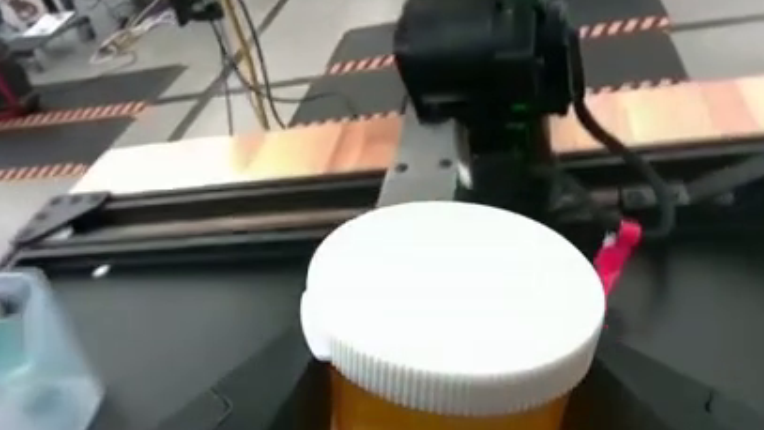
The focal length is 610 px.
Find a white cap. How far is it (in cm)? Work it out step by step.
Position in the image: (451, 305)
Endpoints: (308, 279), (597, 336)
Apparent span = sqrt((597 - 308)**2 + (336 - 279)**2) = 295 px
Real span ~ 4.2 cm
Depth = focal length * real span / apparent span = 610 * 4.2 / 295 = 8.7 cm
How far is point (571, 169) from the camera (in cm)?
38.8
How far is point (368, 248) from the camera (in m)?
0.098
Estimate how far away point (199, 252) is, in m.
0.418
